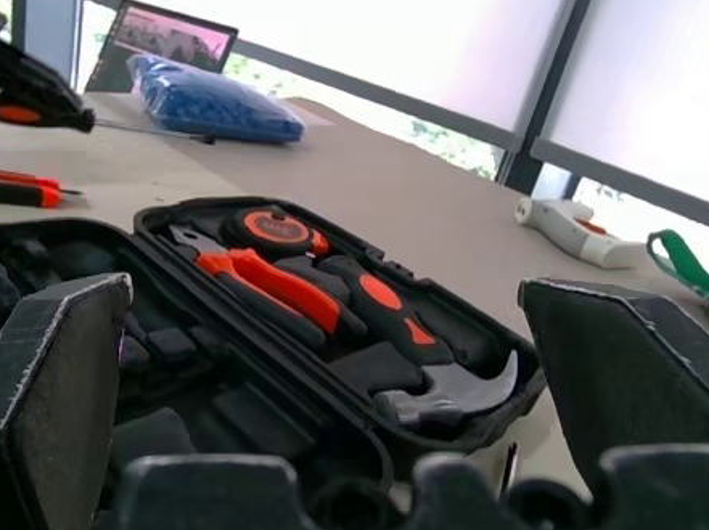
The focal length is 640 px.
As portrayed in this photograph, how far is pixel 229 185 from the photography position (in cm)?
55.1

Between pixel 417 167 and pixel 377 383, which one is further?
pixel 417 167

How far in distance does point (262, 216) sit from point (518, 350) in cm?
18.9

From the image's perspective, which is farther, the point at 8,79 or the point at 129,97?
the point at 129,97

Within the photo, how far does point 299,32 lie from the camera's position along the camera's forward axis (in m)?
1.097

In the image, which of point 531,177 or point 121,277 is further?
point 531,177

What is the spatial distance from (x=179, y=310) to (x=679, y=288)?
1.532ft

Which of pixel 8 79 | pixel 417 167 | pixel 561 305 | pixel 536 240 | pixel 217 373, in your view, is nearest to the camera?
pixel 561 305

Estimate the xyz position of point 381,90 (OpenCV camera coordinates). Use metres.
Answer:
(0.043, -0.276, 1.018)

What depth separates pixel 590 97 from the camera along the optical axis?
898mm

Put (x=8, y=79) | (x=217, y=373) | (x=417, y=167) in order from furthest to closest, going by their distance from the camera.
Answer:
(x=417, y=167)
(x=8, y=79)
(x=217, y=373)

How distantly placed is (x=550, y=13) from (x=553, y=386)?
890 millimetres

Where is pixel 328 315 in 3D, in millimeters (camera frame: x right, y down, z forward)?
(-13, 26, 334)

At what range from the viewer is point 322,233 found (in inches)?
17.11

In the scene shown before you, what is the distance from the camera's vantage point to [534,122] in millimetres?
933

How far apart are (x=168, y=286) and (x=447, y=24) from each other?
2.522ft

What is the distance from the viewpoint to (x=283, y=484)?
4.9 cm

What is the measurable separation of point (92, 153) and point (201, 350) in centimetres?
32.1

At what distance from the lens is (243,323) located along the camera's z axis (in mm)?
303

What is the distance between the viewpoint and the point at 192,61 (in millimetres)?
1005

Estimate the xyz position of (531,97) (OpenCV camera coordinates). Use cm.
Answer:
(24.5, -23.4, 91.7)

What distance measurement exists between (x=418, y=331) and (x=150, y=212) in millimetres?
184

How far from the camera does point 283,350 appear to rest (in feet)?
0.945
